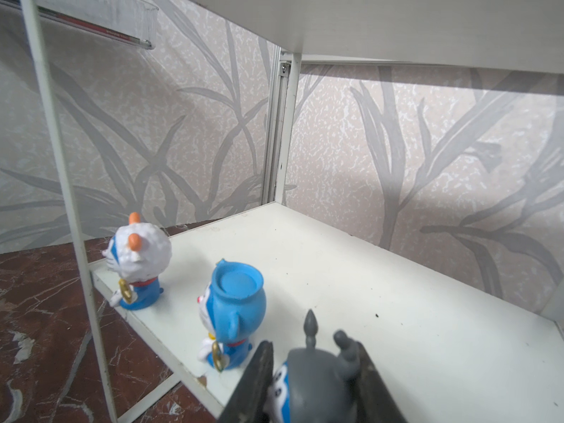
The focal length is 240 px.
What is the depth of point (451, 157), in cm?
39.1
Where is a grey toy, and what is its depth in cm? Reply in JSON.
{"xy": [309, 396], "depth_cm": 7.2}
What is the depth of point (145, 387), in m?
0.252
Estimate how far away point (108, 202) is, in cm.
50.6
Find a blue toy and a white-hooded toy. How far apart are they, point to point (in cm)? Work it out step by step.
Blue toy: at (231, 302), depth ≈ 9.8 cm
White-hooded toy: at (136, 253), depth ≈ 11.8 cm
Difference across the image ≈ 5.5 cm
Depth difference = 11.8 - 9.8 = 2.0 cm
Total distance = √(difference across the image² + depth difference²) = √(5.5² + 2.0²) = 5.9 cm
